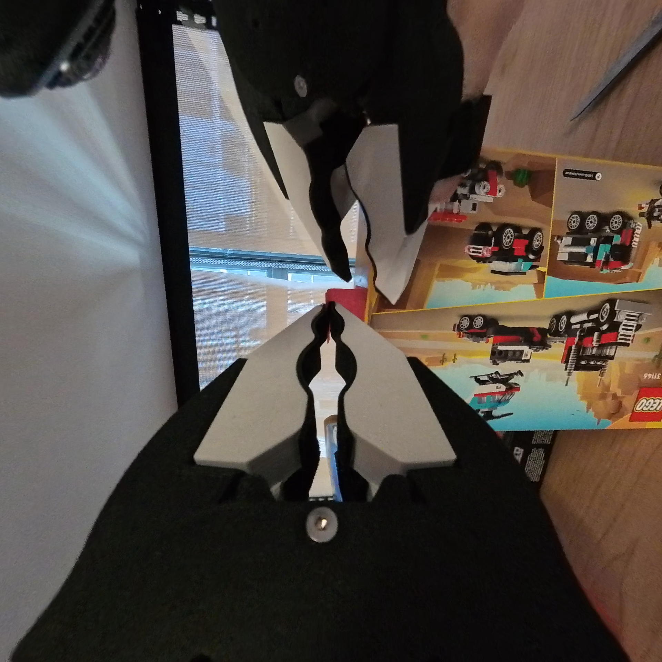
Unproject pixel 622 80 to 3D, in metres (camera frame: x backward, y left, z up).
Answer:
(-0.270, -0.283, 0.243)

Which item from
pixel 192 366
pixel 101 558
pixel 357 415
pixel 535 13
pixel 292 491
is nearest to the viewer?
pixel 101 558

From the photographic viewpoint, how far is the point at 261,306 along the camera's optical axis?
27.02 inches

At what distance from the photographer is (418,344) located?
0.192 m

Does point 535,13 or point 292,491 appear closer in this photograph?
point 292,491

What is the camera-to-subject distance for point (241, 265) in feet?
2.136

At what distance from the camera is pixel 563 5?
33.2 cm

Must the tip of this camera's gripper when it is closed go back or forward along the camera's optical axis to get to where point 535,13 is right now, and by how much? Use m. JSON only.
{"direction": "forward", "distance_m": 0.217}

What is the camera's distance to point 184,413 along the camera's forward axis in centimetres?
7.6

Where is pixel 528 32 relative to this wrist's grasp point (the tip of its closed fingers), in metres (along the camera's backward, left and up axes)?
(-0.229, -0.272, 0.396)

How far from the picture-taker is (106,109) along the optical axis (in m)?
0.416

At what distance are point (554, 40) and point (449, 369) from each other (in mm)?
453

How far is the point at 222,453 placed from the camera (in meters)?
0.066

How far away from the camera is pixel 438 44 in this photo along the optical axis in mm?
71

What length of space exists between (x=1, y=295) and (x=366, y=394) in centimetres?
38.3

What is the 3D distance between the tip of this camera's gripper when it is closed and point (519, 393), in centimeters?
16.5

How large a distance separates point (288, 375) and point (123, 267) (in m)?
0.520

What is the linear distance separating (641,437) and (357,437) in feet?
1.083

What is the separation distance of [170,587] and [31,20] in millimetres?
89

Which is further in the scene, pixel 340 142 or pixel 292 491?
pixel 292 491

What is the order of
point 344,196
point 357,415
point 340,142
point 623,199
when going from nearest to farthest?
point 357,415, point 340,142, point 344,196, point 623,199

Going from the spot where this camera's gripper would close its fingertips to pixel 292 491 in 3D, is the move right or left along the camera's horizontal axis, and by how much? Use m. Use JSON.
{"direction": "left", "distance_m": 0.046}

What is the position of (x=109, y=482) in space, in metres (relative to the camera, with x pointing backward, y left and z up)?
(-0.437, 0.348, -0.238)

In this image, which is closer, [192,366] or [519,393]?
[519,393]

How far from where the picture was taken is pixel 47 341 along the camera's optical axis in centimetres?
32.0

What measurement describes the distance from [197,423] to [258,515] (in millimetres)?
32

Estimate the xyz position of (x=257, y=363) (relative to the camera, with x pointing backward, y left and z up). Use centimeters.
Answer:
(-9.4, 2.5, -1.1)
